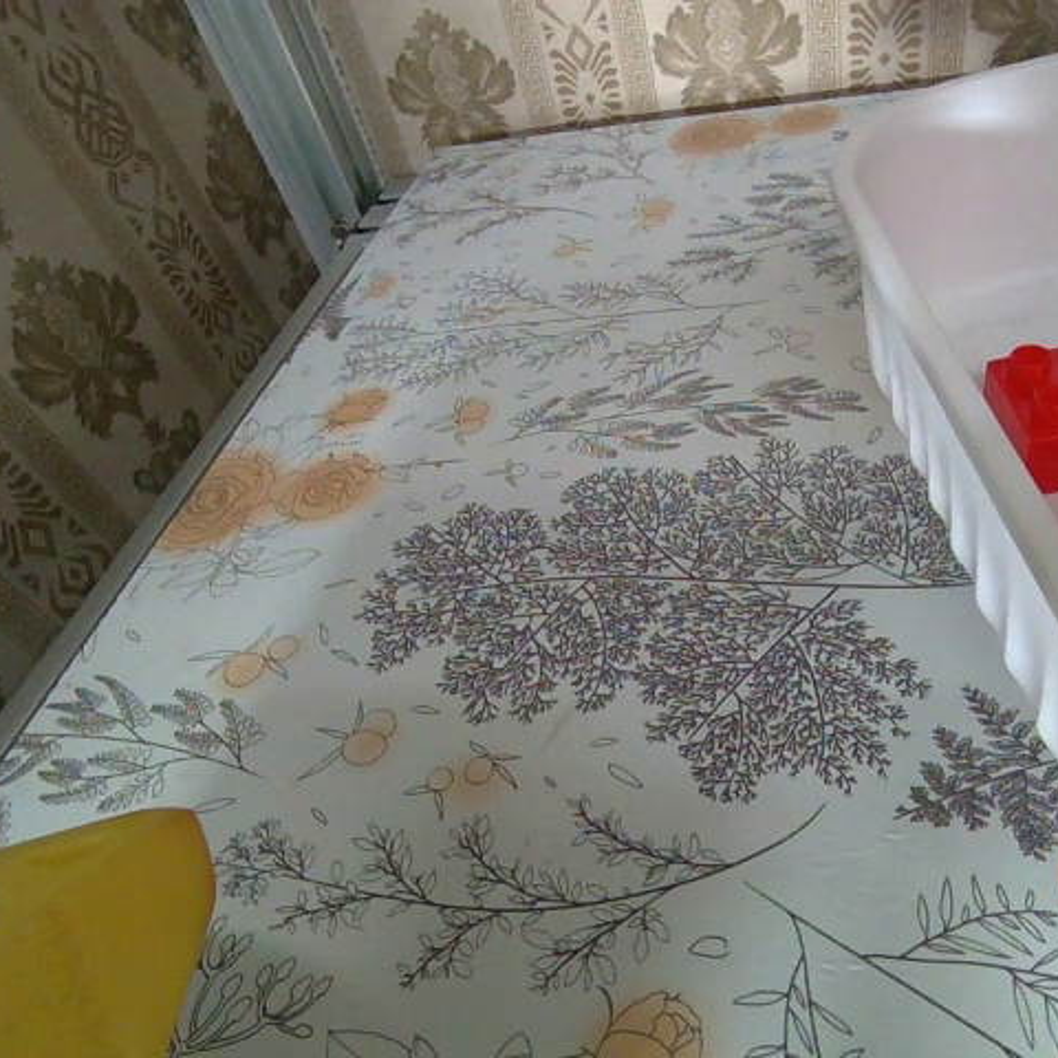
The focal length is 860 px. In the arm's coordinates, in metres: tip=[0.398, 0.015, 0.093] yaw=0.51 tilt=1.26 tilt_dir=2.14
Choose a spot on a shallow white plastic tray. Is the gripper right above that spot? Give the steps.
Shallow white plastic tray: pixel (1054, 199)
Going straight down, the gripper lands at: (715, 1045)
Error right in the picture ≈ 0.119 m
Error up in the picture ≈ 0.196 m
Picture right, in the arm's axes = (cos(yaw), sin(yaw)) = (cos(0.51), sin(0.51)) = (0.873, 0.488)
Picture up, in the arm's axes = (-sin(yaw), cos(yaw)) = (-0.488, 0.873)
Move = error right · picture right + error up · picture up = 0.119 · (0.873, 0.488) + 0.196 · (-0.488, 0.873) = (0.008, 0.229) m
Target = tip + move = (0.398, 0.015) + (0.008, 0.229) = (0.406, 0.244) m
Distance to move = √(0.008² + 0.229²) = 0.229 m
Lined up (within 0.02 m)? 0.229 ≥ 0.02, so no
